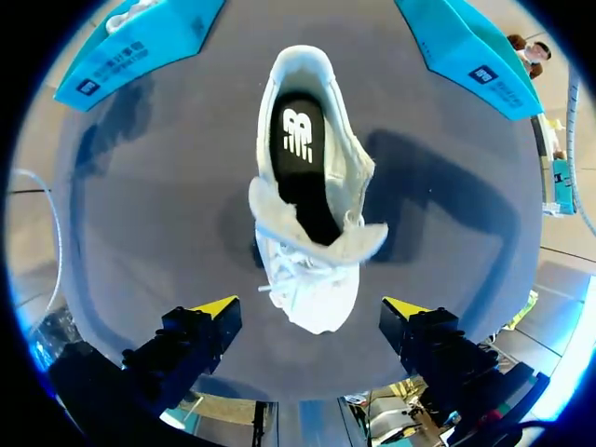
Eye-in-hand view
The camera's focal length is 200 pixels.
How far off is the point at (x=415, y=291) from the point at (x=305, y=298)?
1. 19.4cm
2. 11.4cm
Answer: 1.
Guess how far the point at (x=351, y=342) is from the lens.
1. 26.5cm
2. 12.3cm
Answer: 1.
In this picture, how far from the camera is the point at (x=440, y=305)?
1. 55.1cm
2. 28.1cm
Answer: 2.
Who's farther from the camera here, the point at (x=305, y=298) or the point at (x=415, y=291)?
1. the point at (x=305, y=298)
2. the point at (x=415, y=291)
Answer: 2.
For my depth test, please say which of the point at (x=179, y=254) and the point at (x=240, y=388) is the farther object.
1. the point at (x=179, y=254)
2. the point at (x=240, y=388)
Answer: 2.
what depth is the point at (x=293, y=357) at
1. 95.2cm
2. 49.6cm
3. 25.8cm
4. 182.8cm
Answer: 3.
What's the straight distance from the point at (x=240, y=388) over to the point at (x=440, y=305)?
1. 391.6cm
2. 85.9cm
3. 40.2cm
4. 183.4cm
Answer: 3.
